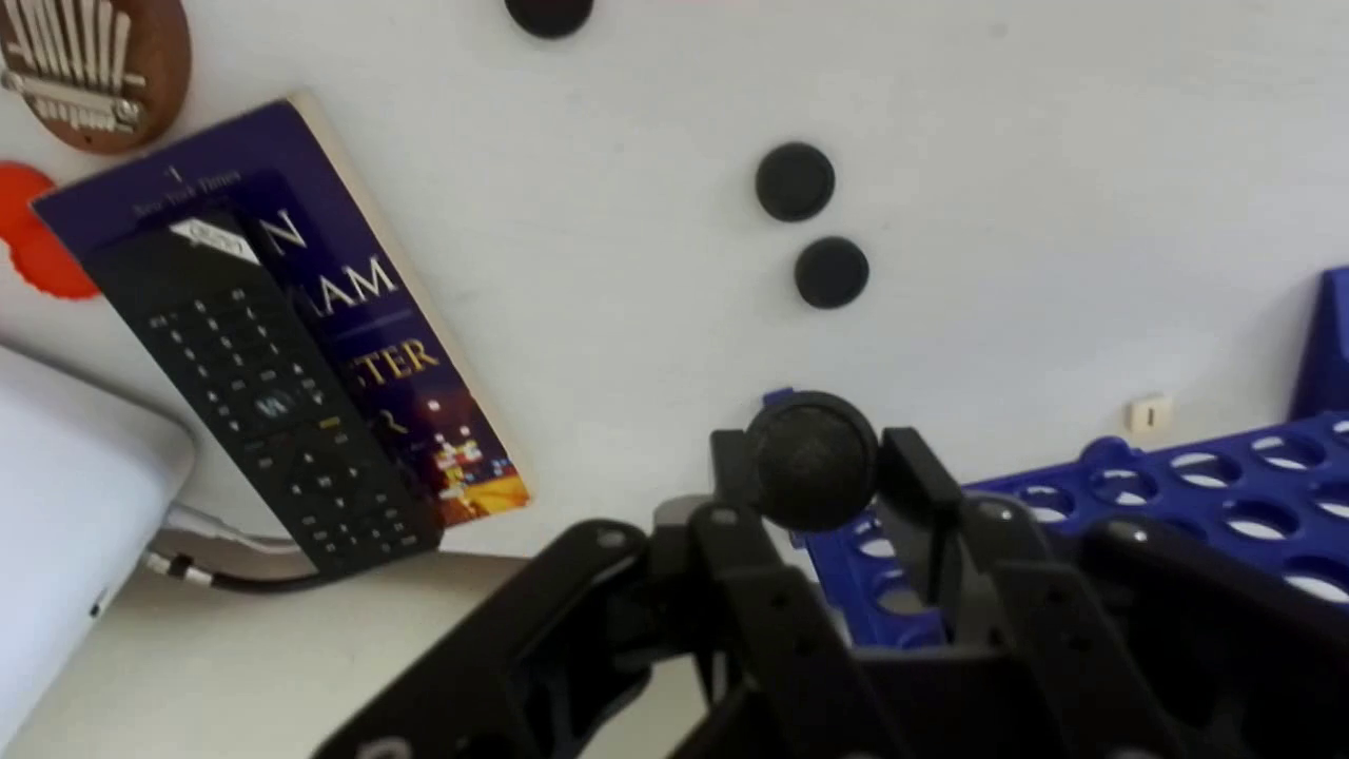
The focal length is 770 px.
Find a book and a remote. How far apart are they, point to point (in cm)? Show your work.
Book: at (265, 167), depth ~ 26.4 cm
Remote: at (190, 288), depth ~ 26.0 cm
Difference across the image ~ 4.8 cm
Depth difference = 26.4 - 26.0 = 0.4 cm
Total distance = sqrt(difference across the image**2 + depth difference**2) = sqrt(4.8**2 + 0.4**2) = 4.8 cm
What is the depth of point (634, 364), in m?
0.347
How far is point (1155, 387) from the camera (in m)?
0.370
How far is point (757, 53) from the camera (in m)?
0.284
